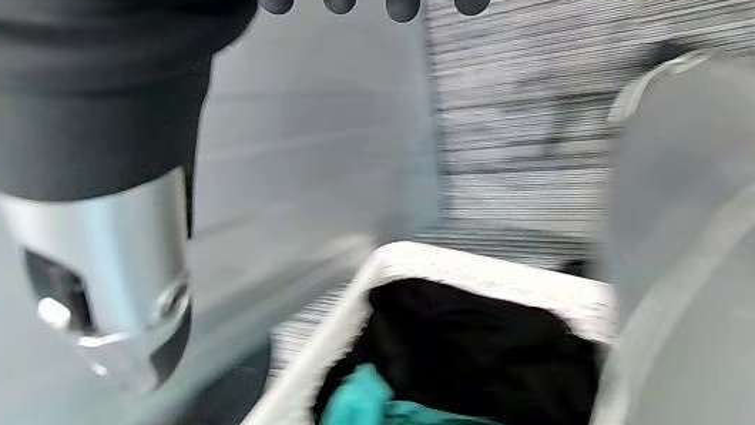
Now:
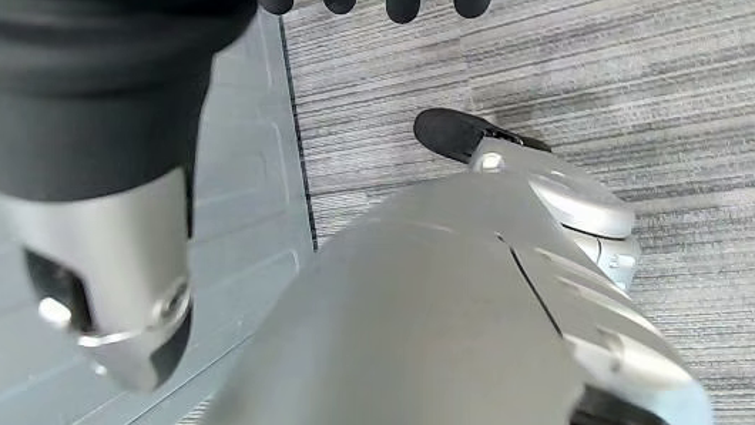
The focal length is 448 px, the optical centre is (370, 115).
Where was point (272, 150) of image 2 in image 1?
[412, 69]
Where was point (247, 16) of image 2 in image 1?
on the gripper
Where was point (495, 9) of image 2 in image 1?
out of view
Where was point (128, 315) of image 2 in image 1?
on the gripper
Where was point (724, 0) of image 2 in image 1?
out of view
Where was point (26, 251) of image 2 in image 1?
on the gripper
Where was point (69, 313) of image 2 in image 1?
on the gripper
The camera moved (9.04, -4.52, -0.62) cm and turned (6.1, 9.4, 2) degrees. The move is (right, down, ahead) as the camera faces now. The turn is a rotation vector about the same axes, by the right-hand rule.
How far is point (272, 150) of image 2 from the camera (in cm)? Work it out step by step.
Same point in image 1: (412, 69)
Lens distortion: small
Corrected for the turn = (412, 69) rotated by (-6.1, -9.4, -2) degrees = (337, 117)
Shift in x = 337 - 272 = 65 px
Pixels from centre = 337 - 370 = -33 px
Depth = (focal length · move right - pixels from centre · move ahead) / shift = (448 · 9.04 - (-33) · (-0.62)) / 65 = (4049.92 - 20.46) / 65 = 4029.46 / 65 = 62.0 cm
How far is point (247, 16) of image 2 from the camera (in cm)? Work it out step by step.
Same point in image 1: it moves with the camera, so can't triangulate
Estimated depth ≈ 6.2 cm
